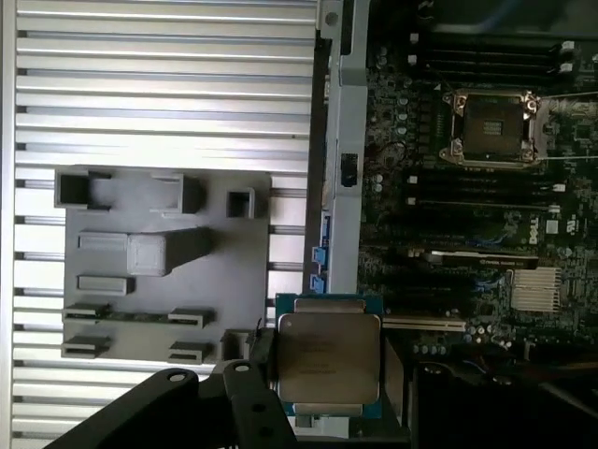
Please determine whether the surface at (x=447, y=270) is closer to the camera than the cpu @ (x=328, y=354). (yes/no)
no
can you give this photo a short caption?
a robot gripper holds a processor near an open dell computer, with a grey fixture off to the left.
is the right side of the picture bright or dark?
pretty dark
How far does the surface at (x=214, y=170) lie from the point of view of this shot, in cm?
about 39.0 cm
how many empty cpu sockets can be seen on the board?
just one
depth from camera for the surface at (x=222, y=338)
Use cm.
about 36.9 cm
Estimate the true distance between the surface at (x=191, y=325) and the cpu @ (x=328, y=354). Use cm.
about 25.3 cm
